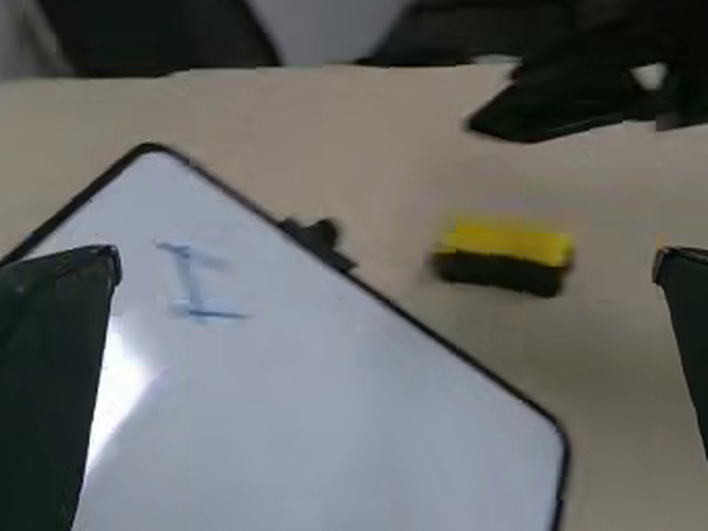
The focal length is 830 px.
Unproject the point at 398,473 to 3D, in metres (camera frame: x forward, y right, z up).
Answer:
(0.279, 0.015, -0.069)

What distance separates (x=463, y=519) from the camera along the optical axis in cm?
28.0

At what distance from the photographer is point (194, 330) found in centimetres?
27.5

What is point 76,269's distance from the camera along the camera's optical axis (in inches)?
3.46

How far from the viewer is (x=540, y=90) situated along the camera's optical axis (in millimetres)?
329

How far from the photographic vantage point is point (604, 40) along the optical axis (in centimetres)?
30.8

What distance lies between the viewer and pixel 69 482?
0.277ft

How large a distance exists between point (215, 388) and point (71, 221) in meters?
0.08

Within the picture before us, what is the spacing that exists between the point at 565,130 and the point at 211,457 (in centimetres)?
19.6

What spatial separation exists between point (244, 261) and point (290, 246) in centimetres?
2.3

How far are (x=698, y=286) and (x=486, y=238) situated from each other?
340mm

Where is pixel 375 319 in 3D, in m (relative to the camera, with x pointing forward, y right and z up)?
(0.320, 0.008, -0.021)

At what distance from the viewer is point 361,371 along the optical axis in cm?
30.0

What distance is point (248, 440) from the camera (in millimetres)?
259

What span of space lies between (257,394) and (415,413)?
2.45 inches

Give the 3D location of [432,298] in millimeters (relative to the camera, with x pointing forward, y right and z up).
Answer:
(422, 39, -17)

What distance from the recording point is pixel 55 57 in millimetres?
911
